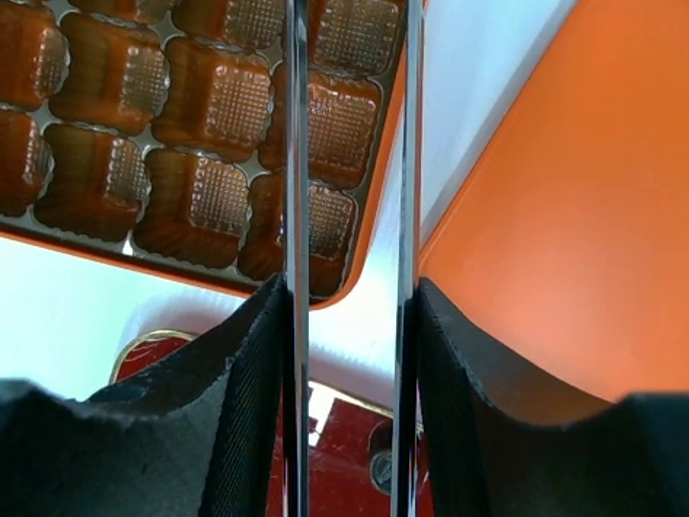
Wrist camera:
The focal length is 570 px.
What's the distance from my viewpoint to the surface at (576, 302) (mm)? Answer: 260 mm
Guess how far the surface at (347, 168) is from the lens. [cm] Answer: 25.5 cm
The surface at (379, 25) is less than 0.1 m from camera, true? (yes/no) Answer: no
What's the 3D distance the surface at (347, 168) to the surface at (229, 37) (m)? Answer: 0.078 m
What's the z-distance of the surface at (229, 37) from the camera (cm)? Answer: 24.9 cm
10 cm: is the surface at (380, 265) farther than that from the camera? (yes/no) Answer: yes
